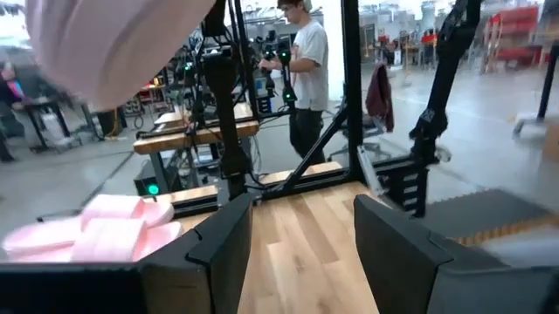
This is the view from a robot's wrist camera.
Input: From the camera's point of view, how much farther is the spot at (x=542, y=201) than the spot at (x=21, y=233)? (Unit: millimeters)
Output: 1804 mm
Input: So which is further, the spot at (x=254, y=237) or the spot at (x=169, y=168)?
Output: the spot at (x=169, y=168)
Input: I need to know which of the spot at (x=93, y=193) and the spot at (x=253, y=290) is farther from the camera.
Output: the spot at (x=93, y=193)
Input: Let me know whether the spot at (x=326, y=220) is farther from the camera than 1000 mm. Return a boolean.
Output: false
